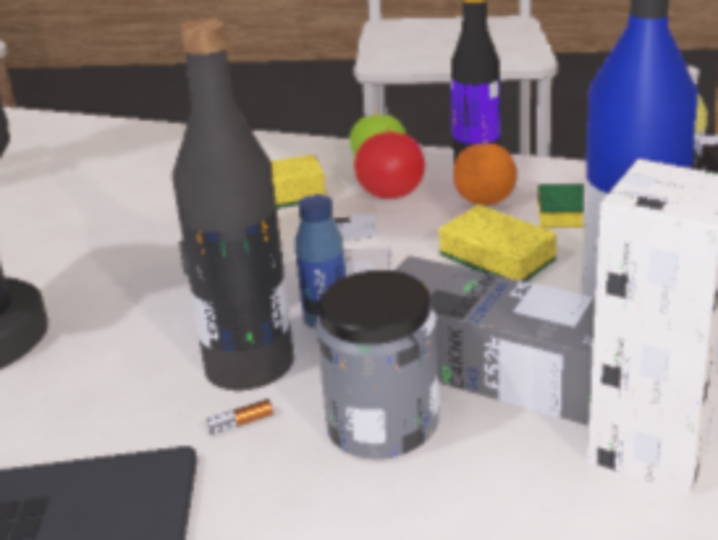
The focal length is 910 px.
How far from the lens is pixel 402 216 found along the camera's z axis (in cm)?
104.3

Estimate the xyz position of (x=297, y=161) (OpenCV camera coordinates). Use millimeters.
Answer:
(-70, -130, 1098)

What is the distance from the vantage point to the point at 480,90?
3.518 ft

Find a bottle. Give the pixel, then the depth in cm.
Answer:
(318, 252), 82.2 cm

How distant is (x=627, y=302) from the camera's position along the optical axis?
59.6 cm

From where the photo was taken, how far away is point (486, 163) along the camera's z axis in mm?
1007

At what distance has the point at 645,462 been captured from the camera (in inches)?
25.65

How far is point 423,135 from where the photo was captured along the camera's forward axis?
278.7 cm

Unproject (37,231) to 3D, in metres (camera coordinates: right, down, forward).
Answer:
(-0.347, -0.046, 1.074)

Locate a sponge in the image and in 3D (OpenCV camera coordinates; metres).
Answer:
(499, 245), at (0.140, -0.024, 0.903)

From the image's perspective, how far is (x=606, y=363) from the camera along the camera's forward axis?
630mm

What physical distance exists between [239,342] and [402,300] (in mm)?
163

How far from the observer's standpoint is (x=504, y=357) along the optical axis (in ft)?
2.387

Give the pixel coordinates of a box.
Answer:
(512, 339)
